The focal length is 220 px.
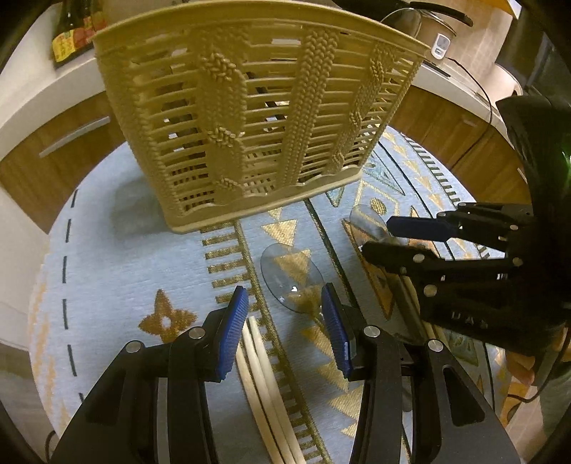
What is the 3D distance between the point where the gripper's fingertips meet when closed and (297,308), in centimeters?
2.0

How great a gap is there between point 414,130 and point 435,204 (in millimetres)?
380

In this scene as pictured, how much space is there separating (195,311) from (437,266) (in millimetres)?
149

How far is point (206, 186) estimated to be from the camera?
128 millimetres

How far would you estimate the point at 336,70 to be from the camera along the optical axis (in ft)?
0.275

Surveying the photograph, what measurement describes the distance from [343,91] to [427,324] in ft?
0.599

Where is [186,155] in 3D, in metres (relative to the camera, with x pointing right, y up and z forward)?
(-0.051, 0.042, 0.099)

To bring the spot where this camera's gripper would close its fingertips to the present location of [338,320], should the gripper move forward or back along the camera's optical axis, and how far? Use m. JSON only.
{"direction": "back", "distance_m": 0.045}

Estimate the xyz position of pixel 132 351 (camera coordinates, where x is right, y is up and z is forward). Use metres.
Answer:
(-0.058, -0.044, 0.060)

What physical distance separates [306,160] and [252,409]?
6.62 inches

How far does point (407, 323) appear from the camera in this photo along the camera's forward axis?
14.5cm

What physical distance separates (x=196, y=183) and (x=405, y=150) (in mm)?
266

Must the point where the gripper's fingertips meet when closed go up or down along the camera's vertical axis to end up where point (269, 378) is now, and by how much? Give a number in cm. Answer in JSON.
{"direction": "down", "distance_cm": 5.4}

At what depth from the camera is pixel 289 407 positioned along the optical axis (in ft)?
0.361

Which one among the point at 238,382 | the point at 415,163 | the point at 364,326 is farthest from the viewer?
the point at 415,163

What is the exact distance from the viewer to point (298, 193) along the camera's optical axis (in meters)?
0.177

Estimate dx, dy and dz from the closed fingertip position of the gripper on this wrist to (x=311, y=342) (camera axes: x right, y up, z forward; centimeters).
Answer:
(1.7, -3.5, 0.2)

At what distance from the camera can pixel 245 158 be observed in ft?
0.390

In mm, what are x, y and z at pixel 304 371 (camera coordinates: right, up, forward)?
(12, -87, 123)

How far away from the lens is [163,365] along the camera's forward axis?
0.201 ft

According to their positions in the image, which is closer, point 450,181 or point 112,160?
point 112,160

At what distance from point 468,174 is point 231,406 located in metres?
1.093

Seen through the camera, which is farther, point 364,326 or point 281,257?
point 281,257

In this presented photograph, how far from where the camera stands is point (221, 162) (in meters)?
0.114

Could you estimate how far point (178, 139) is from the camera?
0.292ft

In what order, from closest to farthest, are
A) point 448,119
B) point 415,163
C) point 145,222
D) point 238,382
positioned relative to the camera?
point 238,382
point 145,222
point 415,163
point 448,119

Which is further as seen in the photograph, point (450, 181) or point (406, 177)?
point (450, 181)
